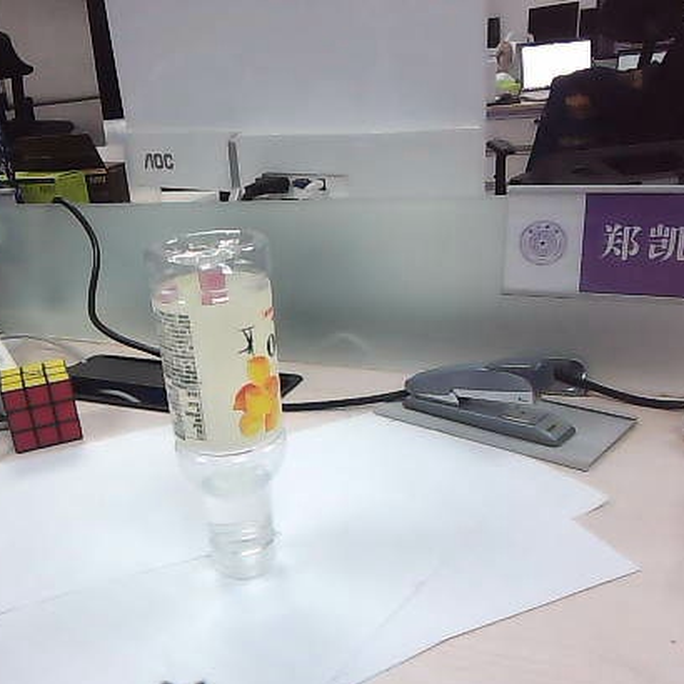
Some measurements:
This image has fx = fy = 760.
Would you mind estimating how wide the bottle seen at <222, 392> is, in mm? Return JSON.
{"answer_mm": 62}
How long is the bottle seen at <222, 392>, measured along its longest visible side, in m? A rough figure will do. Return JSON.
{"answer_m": 0.20}
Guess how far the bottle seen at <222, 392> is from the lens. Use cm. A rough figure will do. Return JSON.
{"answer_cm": 39}
